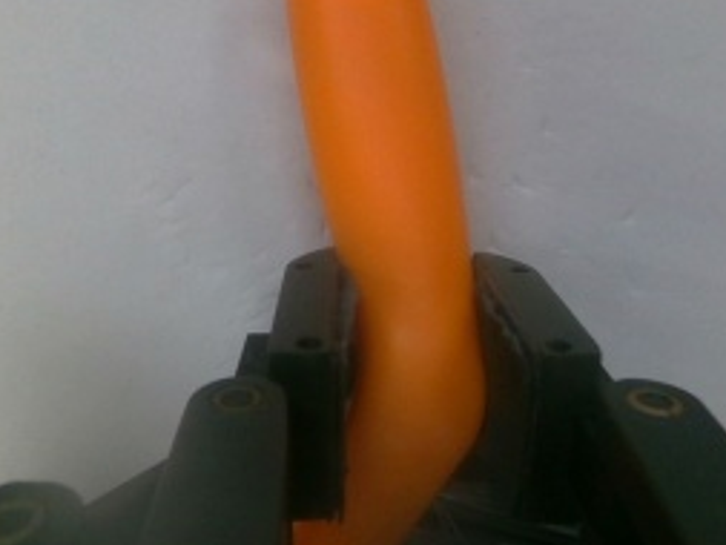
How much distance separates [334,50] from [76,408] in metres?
0.075

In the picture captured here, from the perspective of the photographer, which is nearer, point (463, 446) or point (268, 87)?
point (463, 446)

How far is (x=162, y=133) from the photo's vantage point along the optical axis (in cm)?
11.9

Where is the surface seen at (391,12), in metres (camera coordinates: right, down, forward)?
(0.004, -0.037, 0.089)

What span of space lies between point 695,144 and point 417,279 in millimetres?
68

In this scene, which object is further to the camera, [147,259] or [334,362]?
[147,259]

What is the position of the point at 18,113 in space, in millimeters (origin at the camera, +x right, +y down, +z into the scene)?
(-68, -32, 121)

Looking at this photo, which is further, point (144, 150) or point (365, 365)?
point (144, 150)

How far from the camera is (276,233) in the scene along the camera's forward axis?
0.115 metres

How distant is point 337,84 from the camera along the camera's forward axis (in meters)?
0.088

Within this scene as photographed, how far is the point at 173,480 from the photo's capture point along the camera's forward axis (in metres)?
0.055

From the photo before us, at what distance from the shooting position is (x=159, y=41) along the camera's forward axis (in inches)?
4.87

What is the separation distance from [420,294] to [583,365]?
0.023 m

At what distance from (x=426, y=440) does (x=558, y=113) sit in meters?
0.070

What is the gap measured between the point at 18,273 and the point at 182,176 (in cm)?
3.5

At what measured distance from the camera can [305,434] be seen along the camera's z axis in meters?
0.071

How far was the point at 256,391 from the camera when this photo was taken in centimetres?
6.8

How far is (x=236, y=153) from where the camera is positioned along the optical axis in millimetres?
118

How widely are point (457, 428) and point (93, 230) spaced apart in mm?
77

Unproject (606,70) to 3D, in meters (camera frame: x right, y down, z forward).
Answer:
(0.047, -0.039, 0.120)

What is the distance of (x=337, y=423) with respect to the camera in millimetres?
71
